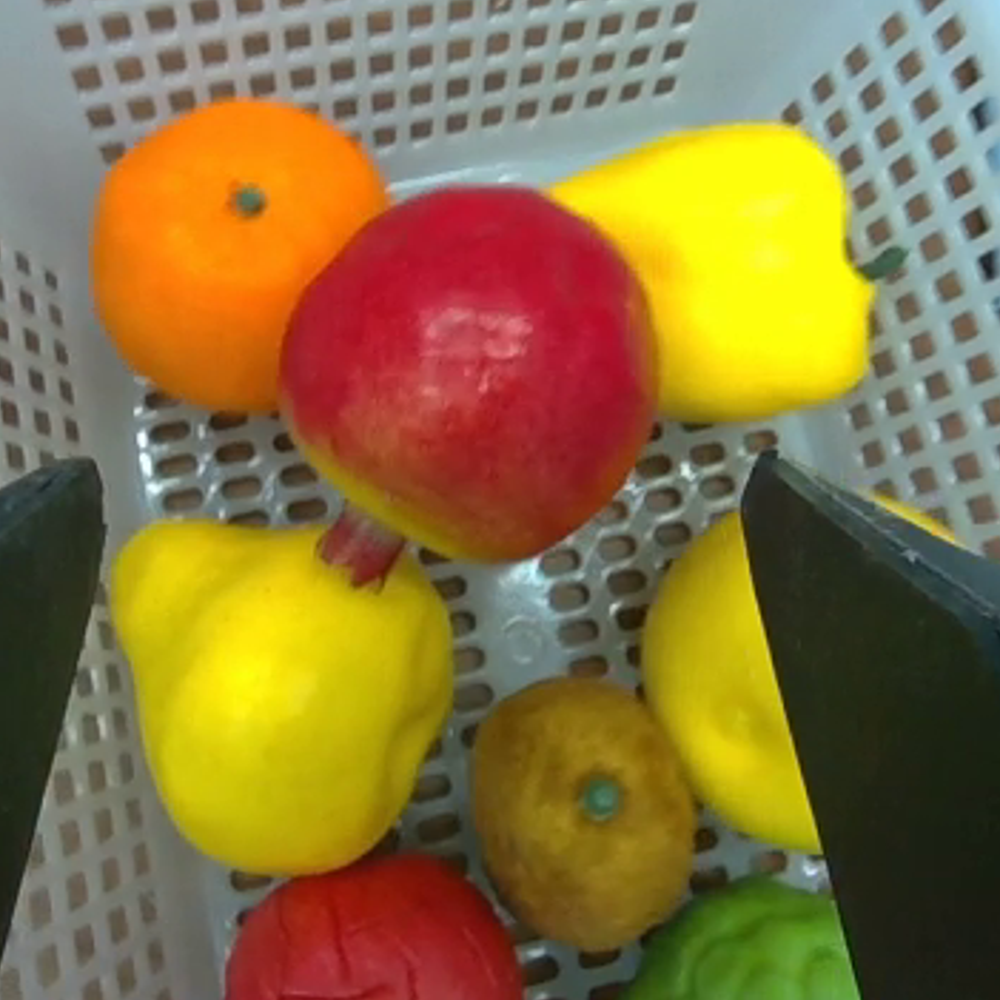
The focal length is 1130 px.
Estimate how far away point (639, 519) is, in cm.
30.5
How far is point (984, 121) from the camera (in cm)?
24.5
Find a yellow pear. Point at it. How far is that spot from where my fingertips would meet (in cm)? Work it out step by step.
Where the fingertips would meet: at (419, 483), depth ≈ 14.9 cm
Yellow pear: at (280, 690), depth ≈ 21.8 cm
Forward = object depth - fingertip depth = 21.8 - 14.9 = 6.9 cm
Right of the fingertips ≈ -2.8 cm
Down from the fingertips ≈ 4.9 cm
Distance = √(forward² + right² + down²) = √(6.9² + (-2.8)² + 4.9²) = 8.9 cm
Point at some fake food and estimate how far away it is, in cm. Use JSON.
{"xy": [468, 368], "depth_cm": 17.9}
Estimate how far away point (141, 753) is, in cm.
26.8
